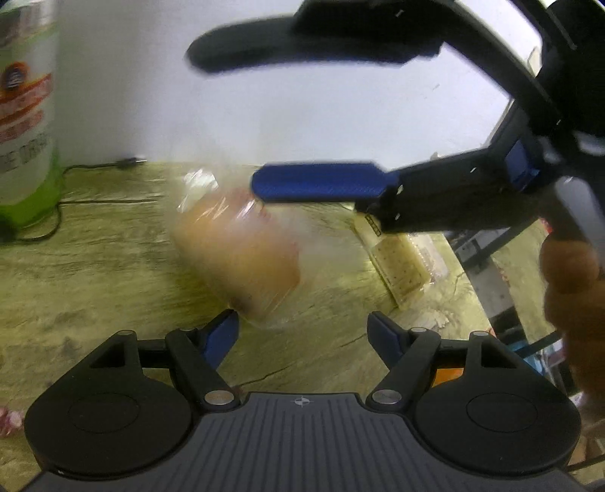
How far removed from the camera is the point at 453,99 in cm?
27.4

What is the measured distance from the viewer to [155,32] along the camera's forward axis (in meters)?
0.118

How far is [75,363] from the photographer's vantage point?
4.31 inches

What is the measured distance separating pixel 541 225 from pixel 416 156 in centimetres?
52.3

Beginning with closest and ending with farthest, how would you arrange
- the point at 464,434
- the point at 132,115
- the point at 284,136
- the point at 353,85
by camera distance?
the point at 464,434 < the point at 132,115 < the point at 353,85 < the point at 284,136

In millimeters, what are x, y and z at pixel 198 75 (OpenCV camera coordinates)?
(-73, -120, 162)

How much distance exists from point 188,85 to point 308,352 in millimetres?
206

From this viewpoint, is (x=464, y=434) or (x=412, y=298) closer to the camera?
(x=464, y=434)

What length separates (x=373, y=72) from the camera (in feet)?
0.695

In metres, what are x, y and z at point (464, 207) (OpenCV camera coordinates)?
(0.070, -0.018, 0.108)

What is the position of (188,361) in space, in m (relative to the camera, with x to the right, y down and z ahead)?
(-0.034, 0.034, 0.076)

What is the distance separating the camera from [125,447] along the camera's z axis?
0.124ft

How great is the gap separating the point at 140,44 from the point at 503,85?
18.9cm

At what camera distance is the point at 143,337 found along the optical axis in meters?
0.140

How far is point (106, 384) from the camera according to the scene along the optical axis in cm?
5.5

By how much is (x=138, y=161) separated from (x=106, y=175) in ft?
0.099

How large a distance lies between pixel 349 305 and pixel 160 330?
0.481 feet

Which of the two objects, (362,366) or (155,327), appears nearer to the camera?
(155,327)

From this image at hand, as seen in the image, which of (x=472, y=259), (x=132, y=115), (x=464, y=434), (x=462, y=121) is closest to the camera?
(x=464, y=434)

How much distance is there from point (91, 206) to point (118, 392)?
0.543ft

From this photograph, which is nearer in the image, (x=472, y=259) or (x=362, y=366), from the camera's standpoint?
(x=362, y=366)

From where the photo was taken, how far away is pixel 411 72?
0.732ft

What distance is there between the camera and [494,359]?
7.2 cm
